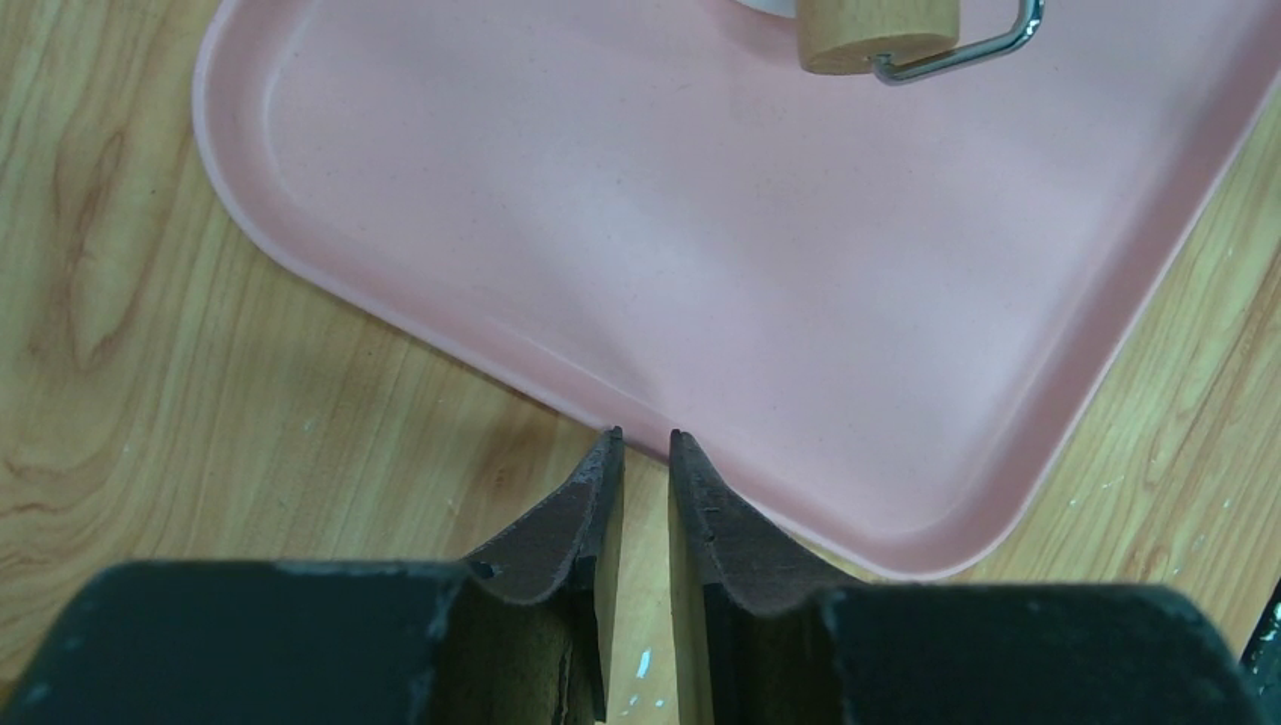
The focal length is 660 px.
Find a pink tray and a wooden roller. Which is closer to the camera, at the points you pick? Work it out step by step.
Pink tray: at (825, 271), depth ≈ 16.9 cm
Wooden roller: at (851, 30), depth ≈ 11.9 cm
Compare the depths: 11.9 < 16.9
Closer: wooden roller
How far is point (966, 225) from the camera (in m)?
0.177
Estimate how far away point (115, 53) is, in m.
0.129
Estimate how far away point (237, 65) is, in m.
0.134
